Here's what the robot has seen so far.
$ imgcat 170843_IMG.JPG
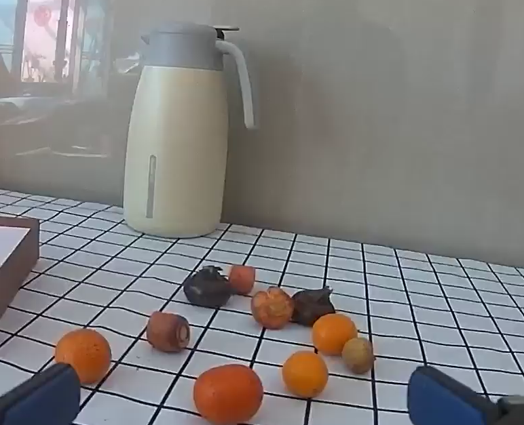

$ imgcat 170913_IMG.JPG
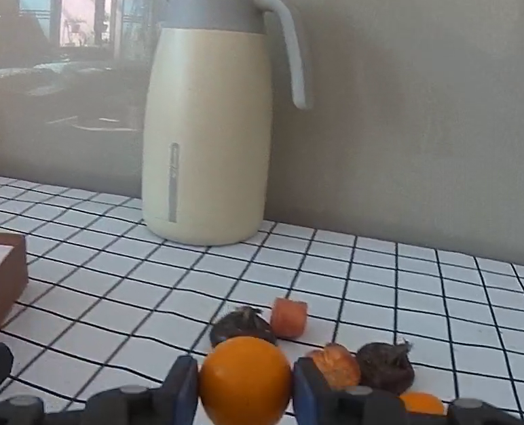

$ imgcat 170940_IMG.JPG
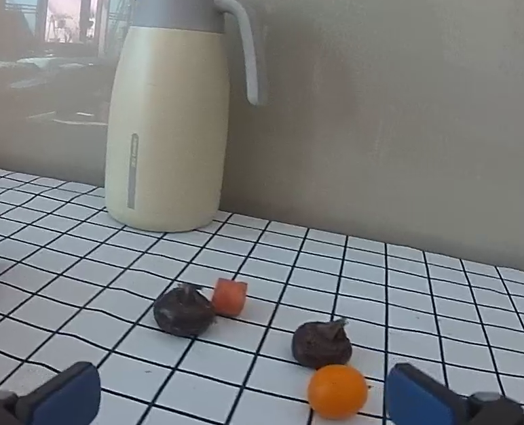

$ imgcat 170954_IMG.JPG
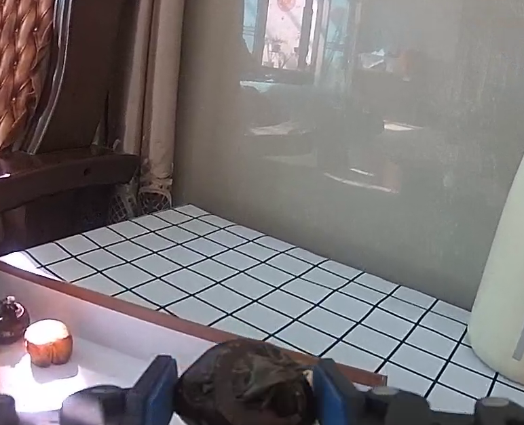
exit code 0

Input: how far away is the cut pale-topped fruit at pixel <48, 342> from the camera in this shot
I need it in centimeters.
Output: About 33.7 centimeters.
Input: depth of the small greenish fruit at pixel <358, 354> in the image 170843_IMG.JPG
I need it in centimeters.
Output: About 37.1 centimeters.
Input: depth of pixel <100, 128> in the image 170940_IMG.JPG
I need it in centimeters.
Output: About 67.1 centimeters.
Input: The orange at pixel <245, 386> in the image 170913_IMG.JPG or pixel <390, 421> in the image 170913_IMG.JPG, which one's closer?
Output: Pixel <390, 421> in the image 170913_IMG.JPG.
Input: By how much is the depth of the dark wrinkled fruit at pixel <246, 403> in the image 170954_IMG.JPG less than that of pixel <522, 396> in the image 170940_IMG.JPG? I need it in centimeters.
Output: 21.0 centimeters.
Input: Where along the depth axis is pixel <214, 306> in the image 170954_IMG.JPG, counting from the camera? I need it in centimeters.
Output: About 46.9 centimeters.
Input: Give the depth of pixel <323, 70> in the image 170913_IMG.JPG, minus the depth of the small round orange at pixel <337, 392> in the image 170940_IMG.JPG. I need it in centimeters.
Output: 28.1 centimeters.
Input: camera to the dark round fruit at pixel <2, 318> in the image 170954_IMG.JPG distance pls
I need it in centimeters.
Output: About 34.7 centimeters.
